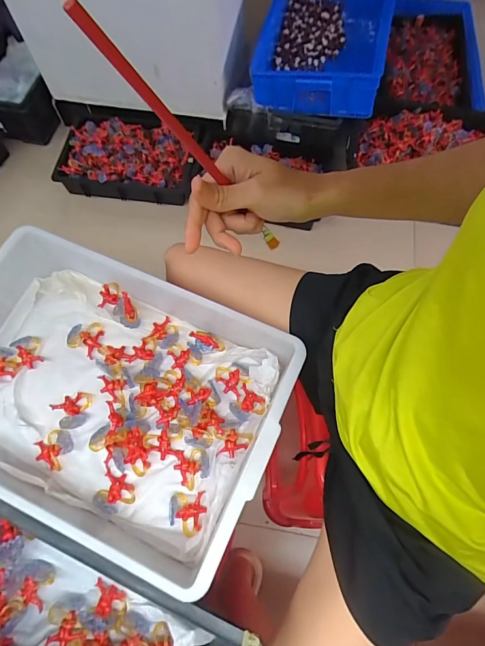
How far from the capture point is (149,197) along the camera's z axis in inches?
54.56

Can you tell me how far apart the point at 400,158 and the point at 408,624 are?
123.6cm

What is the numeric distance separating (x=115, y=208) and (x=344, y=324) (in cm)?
123.9

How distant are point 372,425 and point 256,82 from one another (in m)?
1.240

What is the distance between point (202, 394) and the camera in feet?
1.929

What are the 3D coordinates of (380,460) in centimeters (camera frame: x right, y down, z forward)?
(14.2, 14.2, 38.9)

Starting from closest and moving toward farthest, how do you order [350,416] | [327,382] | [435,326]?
[435,326]
[350,416]
[327,382]

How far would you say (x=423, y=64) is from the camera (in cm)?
146.8

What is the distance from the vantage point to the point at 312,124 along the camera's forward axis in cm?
132.0

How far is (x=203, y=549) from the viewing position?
512 mm

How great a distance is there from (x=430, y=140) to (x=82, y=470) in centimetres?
132.6

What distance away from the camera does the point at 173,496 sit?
1.765 feet

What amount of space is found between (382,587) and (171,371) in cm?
40.3

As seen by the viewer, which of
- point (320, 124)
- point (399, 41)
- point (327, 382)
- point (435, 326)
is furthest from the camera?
point (399, 41)

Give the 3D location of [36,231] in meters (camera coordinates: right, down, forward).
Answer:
(-0.333, -0.149, 0.615)

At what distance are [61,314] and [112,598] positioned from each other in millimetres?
434

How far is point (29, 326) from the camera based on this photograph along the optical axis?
655mm

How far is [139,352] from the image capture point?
62.2 centimetres

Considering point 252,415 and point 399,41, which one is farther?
point 399,41

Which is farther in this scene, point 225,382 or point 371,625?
point 225,382

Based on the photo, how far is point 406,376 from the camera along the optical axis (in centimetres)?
33.9

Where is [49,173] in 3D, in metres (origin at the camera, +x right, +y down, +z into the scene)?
(-0.702, -0.543, 1.382)

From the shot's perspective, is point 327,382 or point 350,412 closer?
point 350,412
